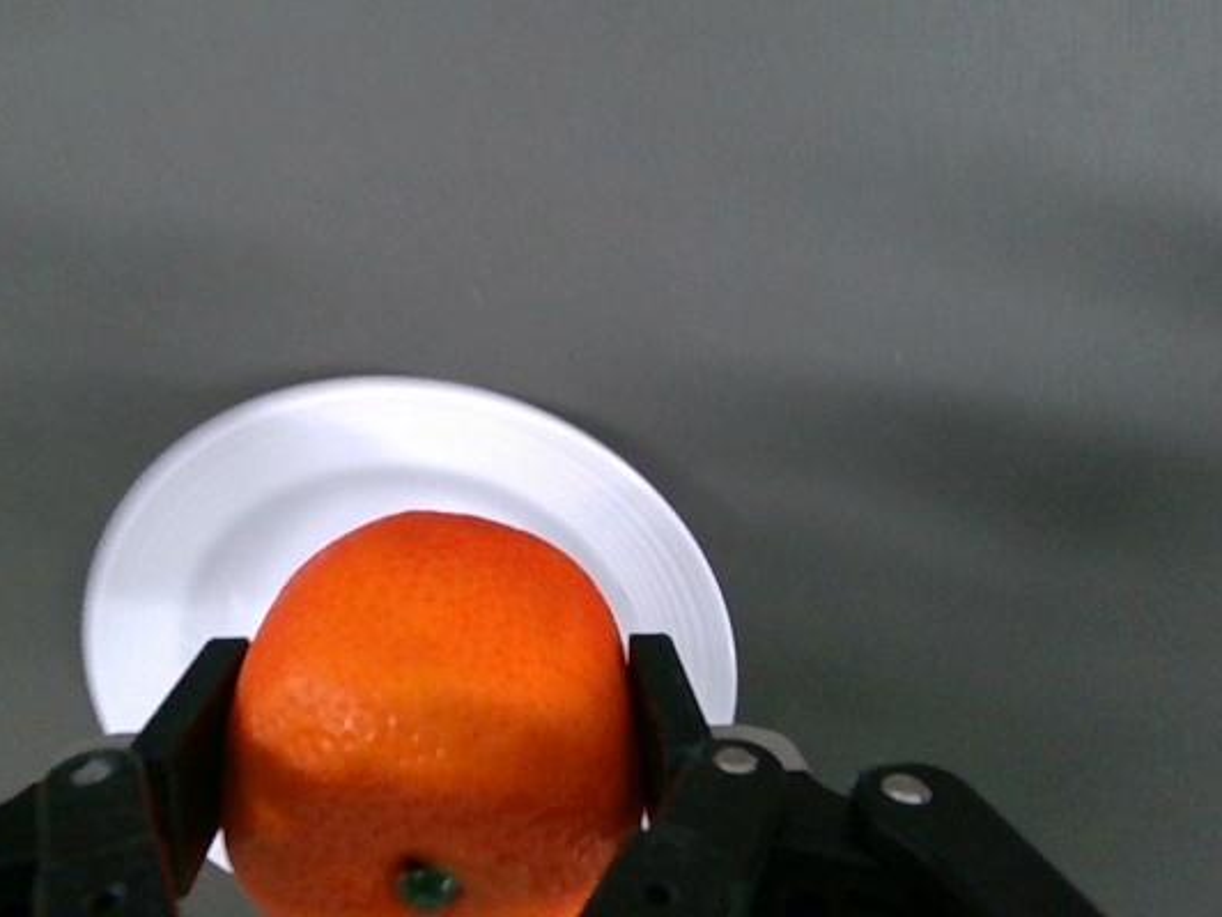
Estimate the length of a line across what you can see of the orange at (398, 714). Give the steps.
True span ~ 5.8 cm
Edge pixels: (233, 714), (630, 714)
Apparent span = 630 - 233 = 397 px
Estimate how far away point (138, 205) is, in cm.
29.1
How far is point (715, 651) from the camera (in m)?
0.298
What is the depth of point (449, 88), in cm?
27.3
